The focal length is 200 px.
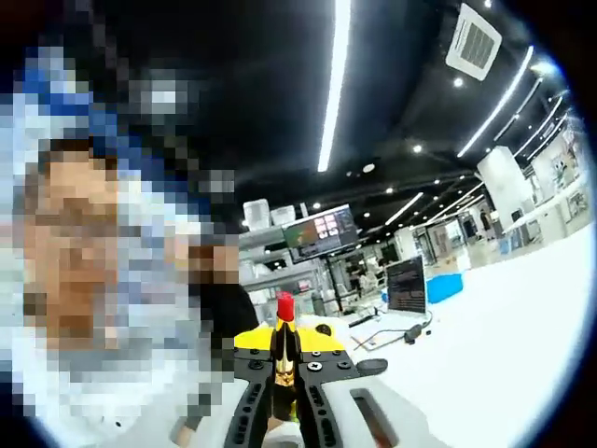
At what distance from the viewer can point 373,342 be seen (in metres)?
0.556
